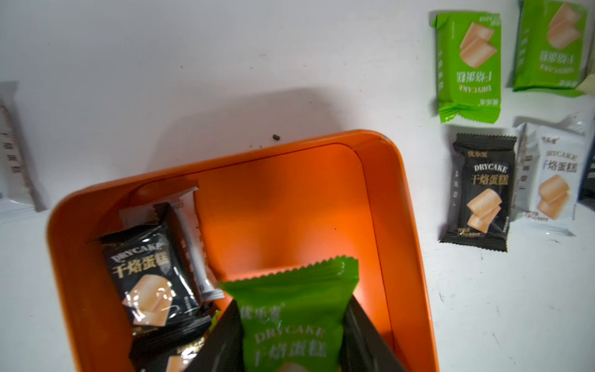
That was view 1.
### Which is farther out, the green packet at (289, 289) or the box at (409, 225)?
The box.

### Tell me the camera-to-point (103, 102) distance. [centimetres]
15.5 cm.

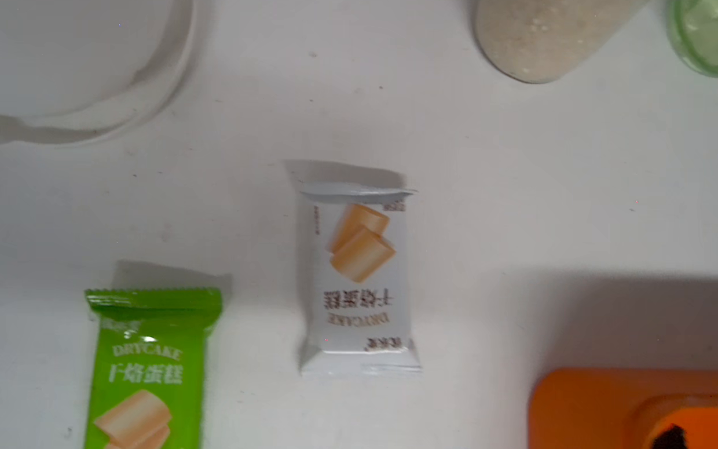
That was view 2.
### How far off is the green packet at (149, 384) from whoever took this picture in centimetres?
14.9 cm.

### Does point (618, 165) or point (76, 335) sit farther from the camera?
Point (618, 165).

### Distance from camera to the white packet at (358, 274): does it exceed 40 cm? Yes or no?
No.

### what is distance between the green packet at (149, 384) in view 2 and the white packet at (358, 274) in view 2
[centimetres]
9.7 cm.

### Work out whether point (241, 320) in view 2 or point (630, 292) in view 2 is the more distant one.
Point (630, 292) in view 2.

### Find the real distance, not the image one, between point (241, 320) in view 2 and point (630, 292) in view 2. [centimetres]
19.5 cm.

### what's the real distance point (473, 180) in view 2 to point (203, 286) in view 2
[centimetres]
14.1 cm.

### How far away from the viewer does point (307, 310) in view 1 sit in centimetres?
7.2 cm.

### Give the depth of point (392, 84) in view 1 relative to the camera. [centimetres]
16.9 cm.

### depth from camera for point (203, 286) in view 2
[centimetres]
17.3 cm.

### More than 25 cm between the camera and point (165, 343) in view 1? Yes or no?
No.

